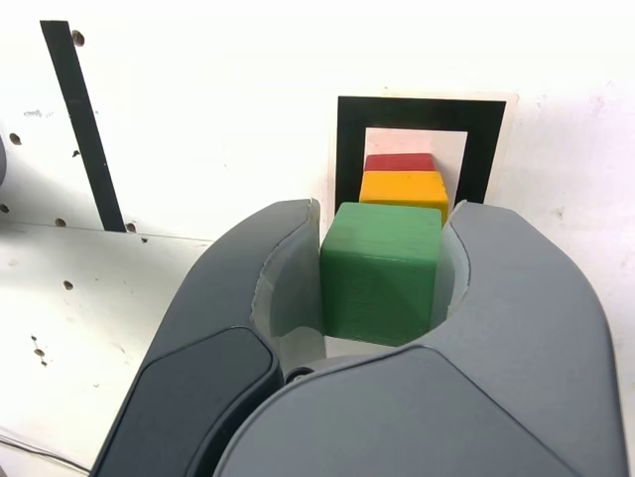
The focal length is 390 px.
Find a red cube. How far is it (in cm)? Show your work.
Location: (399, 162)
Endpoints: (365, 162), (433, 161)
Span in the image = sqrt((433 - 365)^2 + (162 - 161)^2) = 68 px
Actual span: about 4.1 cm
Depth = focal length * actual span / span in the image = 390 * 4.1 / 68 = 23.5 cm
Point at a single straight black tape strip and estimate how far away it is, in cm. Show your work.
Location: (83, 124)
Endpoints: (54, 21), (118, 230)
Span in the image = sqrt((118 - 54)^2 + (230 - 21)^2) = 219 px
Actual span: about 14.8 cm
Depth = focal length * actual span / span in the image = 390 * 14.8 / 219 = 26.4 cm
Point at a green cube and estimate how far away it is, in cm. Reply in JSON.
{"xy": [380, 270], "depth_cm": 12.1}
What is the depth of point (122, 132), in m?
0.27
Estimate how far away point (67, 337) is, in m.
0.39
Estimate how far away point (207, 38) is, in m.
0.23
